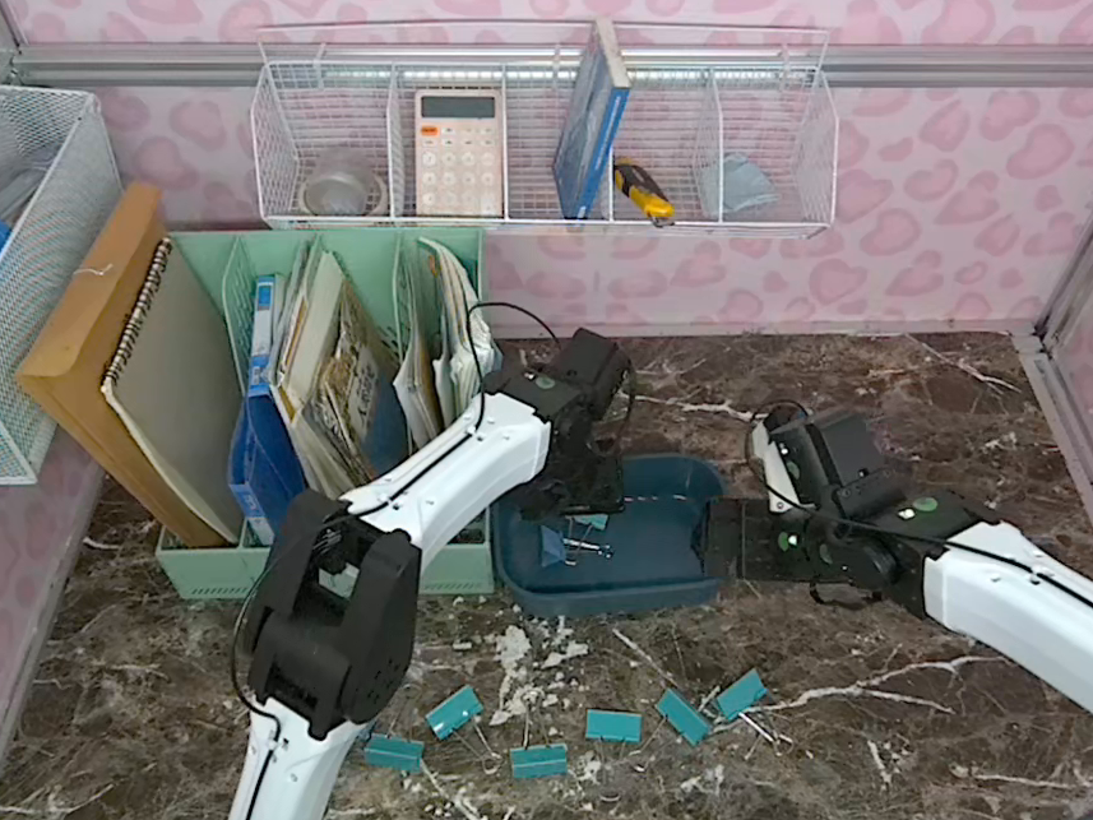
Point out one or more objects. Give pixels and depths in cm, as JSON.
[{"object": "grey spiral notebook", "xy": [177, 344], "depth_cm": 87.4}, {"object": "blue book in basket", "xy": [587, 148], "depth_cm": 90.6}, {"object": "yellow black small tool", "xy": [638, 185], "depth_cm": 96.4}, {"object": "brown cardboard folder", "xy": [66, 373], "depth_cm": 75.0}, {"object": "white orange calculator", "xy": [461, 168], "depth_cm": 95.8}, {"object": "clear tape roll", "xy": [333, 191], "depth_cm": 97.8}]
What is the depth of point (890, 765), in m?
0.877
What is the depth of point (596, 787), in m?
0.868
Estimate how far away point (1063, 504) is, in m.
1.065
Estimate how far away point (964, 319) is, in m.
1.261
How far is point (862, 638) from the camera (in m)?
0.962
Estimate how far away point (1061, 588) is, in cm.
54.5
